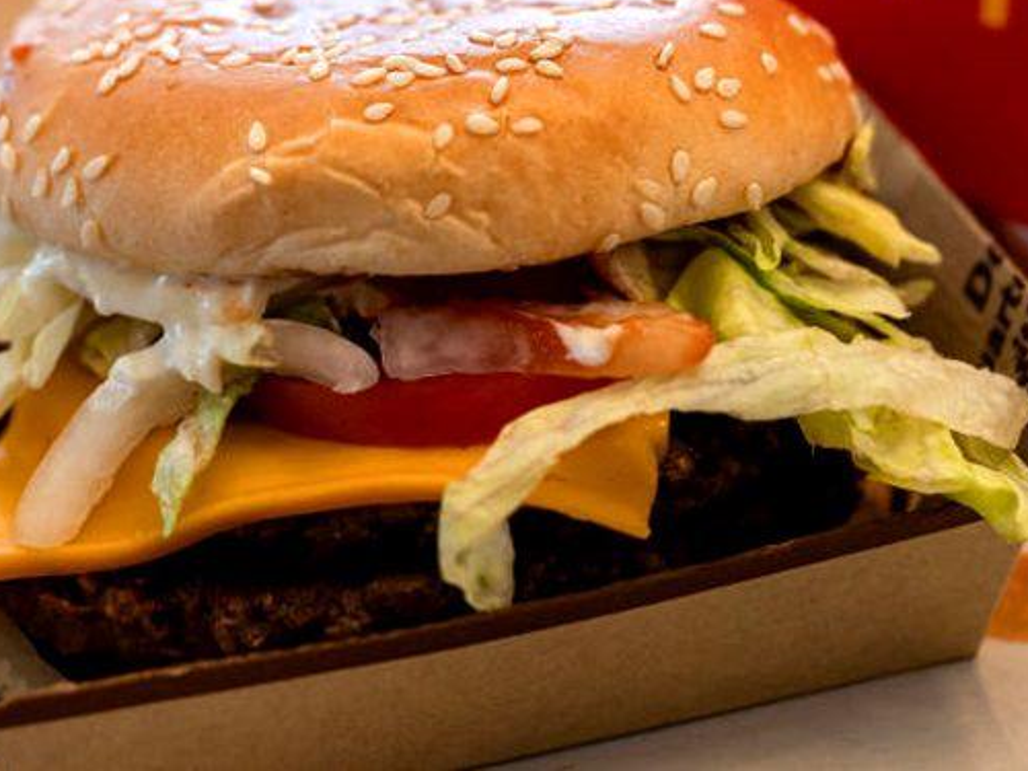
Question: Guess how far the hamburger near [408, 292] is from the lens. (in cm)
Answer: 30.5 centimetres

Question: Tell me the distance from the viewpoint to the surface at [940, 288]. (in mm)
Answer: 335 millimetres

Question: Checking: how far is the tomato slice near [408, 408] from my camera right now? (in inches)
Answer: 11.5 inches

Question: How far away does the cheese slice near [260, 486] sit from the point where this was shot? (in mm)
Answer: 291 millimetres

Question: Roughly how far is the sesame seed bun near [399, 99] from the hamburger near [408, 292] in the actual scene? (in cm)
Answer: 2.5 centimetres

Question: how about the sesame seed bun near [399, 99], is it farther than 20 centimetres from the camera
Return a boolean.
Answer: True

